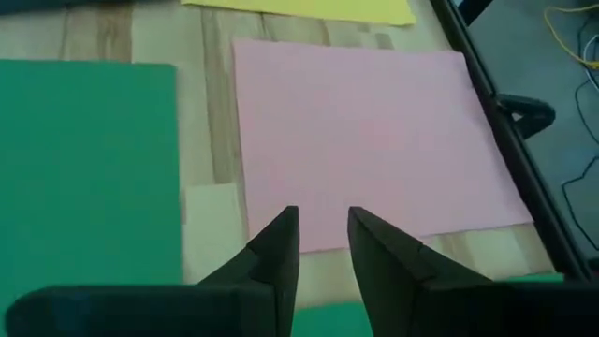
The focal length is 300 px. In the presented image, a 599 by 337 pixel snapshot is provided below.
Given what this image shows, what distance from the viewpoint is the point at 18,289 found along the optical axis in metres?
0.203

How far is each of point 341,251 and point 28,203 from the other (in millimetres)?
246

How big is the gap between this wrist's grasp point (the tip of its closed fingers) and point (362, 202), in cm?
19.0

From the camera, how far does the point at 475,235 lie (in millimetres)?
309

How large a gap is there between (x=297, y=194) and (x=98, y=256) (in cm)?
16.2

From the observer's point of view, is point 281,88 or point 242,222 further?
point 281,88

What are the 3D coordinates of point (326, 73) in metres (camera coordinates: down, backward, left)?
(-0.109, -0.347, -0.032)

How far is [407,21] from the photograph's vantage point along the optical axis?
418 mm

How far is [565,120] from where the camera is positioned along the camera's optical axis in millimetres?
1834

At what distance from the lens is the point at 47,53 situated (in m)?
0.275

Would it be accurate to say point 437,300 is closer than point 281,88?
Yes

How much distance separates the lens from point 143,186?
24.9 centimetres

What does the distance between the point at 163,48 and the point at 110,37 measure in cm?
4.9

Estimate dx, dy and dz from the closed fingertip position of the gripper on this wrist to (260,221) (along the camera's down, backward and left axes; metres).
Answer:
(0.026, -0.152, 0.042)

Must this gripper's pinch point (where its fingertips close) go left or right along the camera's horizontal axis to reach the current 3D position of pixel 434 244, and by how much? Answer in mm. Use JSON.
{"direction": "right", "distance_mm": 122}

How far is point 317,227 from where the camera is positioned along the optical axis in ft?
0.890

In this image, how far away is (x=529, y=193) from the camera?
0.338m

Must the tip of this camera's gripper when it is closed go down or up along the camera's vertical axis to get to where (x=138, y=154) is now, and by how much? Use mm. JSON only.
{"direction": "up", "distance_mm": 31}

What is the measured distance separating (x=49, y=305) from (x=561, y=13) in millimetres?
3336

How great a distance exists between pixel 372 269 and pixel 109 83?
29.4 centimetres

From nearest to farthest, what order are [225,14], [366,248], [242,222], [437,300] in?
[437,300]
[366,248]
[242,222]
[225,14]

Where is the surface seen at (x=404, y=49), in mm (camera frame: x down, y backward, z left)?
(-157, -395, -139)

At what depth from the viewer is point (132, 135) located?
10.37 inches

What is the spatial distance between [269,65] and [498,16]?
2506mm

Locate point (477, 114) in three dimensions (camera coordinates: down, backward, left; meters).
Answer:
(-0.069, -0.379, -0.225)

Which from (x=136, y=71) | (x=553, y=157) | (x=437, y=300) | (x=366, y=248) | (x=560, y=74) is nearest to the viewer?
(x=437, y=300)
